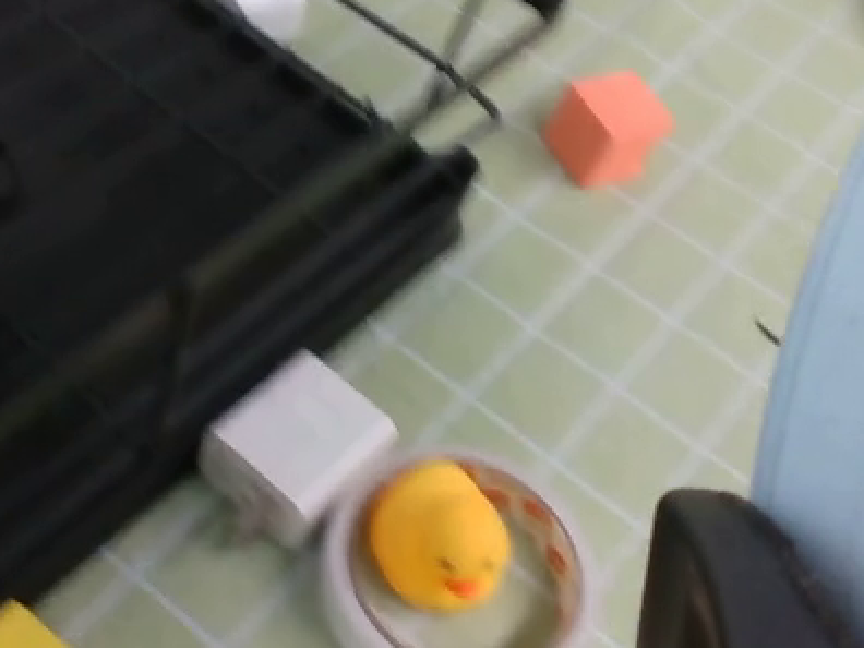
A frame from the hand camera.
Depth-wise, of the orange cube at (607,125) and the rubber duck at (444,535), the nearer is the rubber duck.
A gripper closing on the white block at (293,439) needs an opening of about 6.0 centimetres.
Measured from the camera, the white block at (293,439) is 46.1 centimetres away.
